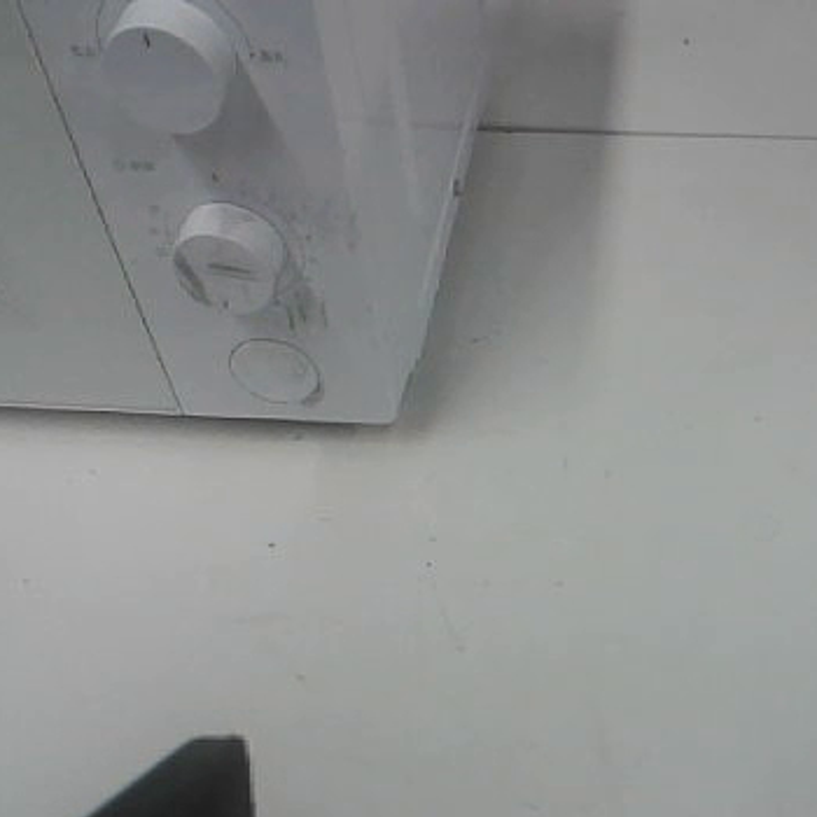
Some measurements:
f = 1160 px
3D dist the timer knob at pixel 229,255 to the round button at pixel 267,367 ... 72mm
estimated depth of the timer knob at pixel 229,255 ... 406mm
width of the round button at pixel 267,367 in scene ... 35mm
